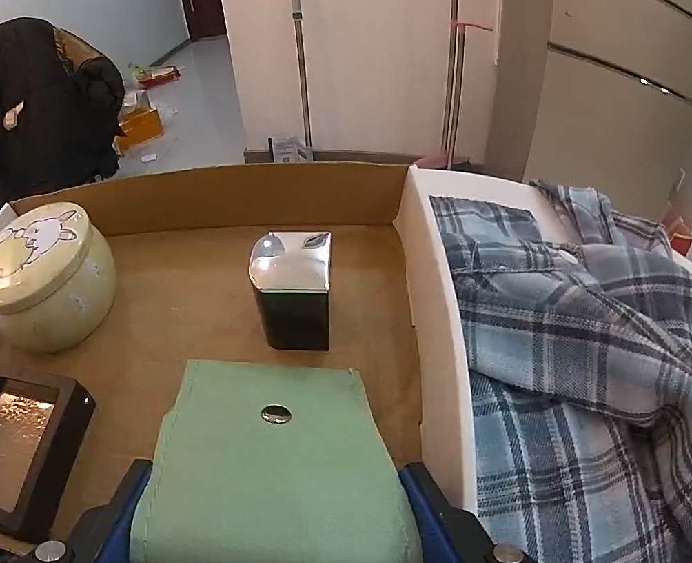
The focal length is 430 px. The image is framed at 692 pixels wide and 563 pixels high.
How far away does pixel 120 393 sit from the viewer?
0.160m

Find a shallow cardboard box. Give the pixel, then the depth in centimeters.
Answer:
[435,284], 15.7 centimeters

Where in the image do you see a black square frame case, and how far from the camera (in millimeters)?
(12, 450), 127 millimeters

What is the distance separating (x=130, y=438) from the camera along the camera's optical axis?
0.479ft

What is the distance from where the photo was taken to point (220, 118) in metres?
2.084

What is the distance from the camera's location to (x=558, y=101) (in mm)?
944

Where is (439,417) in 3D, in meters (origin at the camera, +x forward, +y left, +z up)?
(0.135, -0.032, -0.044)

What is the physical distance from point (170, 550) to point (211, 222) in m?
0.180

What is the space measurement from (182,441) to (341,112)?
5.083 feet

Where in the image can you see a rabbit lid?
[44,274]

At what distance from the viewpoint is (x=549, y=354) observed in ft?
0.564

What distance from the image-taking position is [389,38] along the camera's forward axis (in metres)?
1.279

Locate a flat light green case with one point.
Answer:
(277, 470)

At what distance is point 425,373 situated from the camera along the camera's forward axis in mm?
160

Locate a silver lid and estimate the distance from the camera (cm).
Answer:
[293,263], 15.7 cm

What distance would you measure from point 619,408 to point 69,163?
1.474 metres

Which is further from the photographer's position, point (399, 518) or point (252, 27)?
point (252, 27)

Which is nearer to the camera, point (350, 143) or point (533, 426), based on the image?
point (533, 426)

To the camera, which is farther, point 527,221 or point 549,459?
point 527,221

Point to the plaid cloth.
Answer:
(622, 394)

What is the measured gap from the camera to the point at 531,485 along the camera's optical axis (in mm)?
141

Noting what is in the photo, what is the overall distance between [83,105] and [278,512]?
4.579ft

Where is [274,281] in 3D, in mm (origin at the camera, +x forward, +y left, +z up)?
(151, 25, 0)
